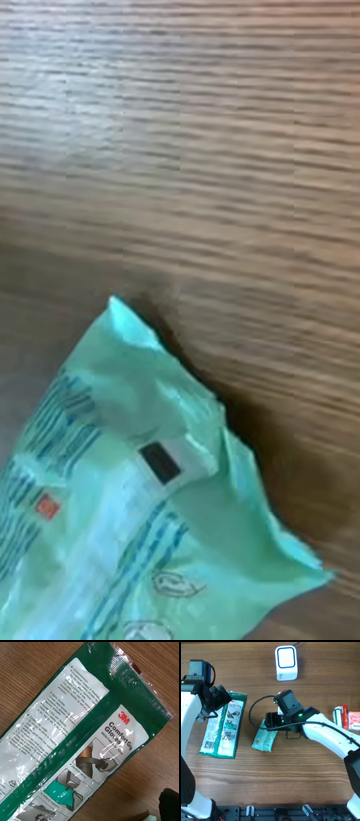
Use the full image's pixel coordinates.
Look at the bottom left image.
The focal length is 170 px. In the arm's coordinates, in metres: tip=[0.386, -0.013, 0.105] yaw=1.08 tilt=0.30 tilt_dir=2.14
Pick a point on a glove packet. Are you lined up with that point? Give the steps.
Glove packet: pixel (60, 743)
Where the gripper would land: (57, 750)
Gap right in the image ≈ 0.004 m
Gap up in the image ≈ 0.008 m
Image right, in the arm's axes = (cos(yaw), sin(yaw)) = (cos(1.08), sin(1.08)) = (0.471, 0.882)
Image up, in the arm's axes = (-sin(yaw), cos(yaw)) = (-0.882, 0.471)
Move = gap right × image right + gap up × image up = 0.004 × (0.471, 0.882) + 0.008 × (-0.882, 0.471) = (-0.005, 0.007) m
Goal = tip + move = (0.386, -0.013) + (-0.005, 0.007) = (0.381, -0.006) m
Length of the move = √((-0.005)² + 0.007²) = 0.009 m
Lined up (within 0.02 m)? 0.009 < 0.02, so yes
